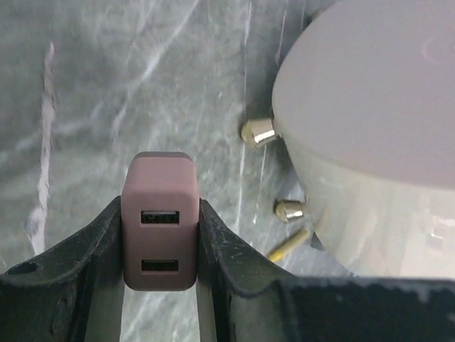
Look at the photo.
1. I'm wondering whether the pink charger at pixel (x=160, y=192) is less wide than 4 cm.
1) Yes 2) No
1) Yes
2. How long is the pink charger at pixel (x=160, y=192) at its longest point?
1) 13.3 cm 2) 22.0 cm 3) 4.8 cm 4) 8.0 cm
3) 4.8 cm
